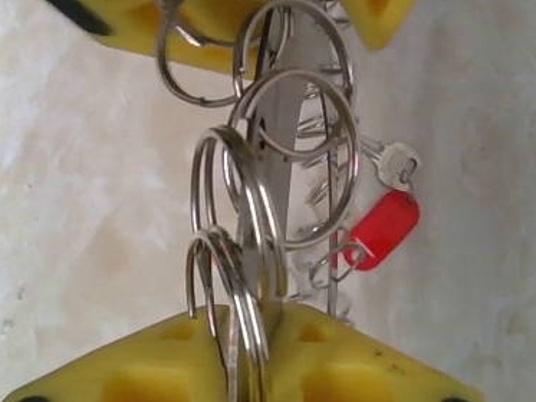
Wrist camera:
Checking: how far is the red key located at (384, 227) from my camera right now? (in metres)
It's about 0.288 m away.
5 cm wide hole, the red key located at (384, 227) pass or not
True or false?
true
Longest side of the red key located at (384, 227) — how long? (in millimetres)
That's around 47 mm.
